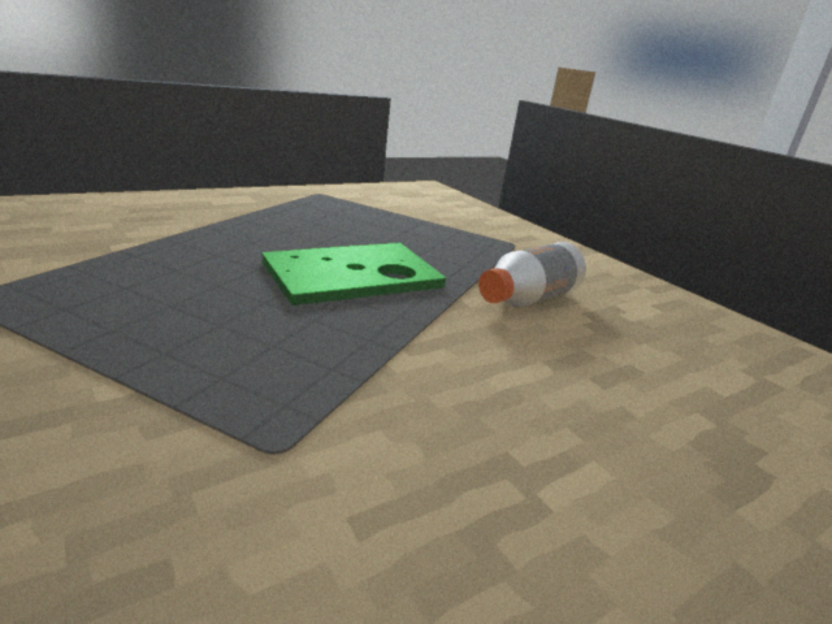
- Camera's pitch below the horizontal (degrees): 26
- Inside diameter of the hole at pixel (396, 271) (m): 0.04
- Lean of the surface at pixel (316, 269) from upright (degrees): 90
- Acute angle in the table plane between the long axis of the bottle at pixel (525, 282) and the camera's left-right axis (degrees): 41
